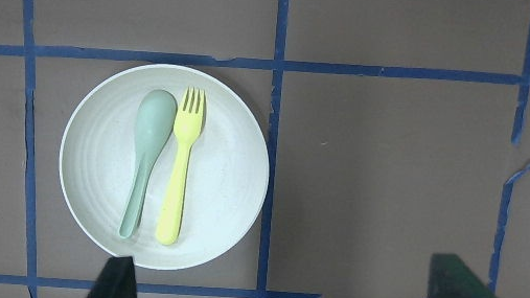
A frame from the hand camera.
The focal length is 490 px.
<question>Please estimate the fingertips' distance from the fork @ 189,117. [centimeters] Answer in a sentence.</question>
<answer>Measured from the fingertips, the fork @ 189,117 is 31.8 centimeters away.</answer>
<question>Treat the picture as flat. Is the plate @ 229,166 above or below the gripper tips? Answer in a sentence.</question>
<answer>In the picture, the plate @ 229,166 is above the gripper tips.</answer>
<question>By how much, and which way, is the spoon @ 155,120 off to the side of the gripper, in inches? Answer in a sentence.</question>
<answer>Seen from the wrist camera, the spoon @ 155,120 is offset from the fingertips by 4.1 inches to the left.</answer>
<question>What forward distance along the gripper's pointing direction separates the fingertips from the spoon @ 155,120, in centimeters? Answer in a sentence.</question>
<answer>To be level with the spoon @ 155,120, the gripper must still advance 30.7 centimeters.</answer>
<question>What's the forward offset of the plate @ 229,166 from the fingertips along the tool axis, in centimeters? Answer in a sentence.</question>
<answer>The approach depth from the fingertips to the plate @ 229,166 is about 32.3 centimeters.</answer>
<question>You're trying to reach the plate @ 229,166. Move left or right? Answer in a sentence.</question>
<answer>Relative to my fingers, the plate @ 229,166 is on my left.</answer>
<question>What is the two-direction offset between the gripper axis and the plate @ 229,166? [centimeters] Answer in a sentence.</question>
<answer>To line the gripper up with the plate @ 229,166 in its own frame, it should move 3.5 centimeters to the left and 4.5 centimeters down.</answer>
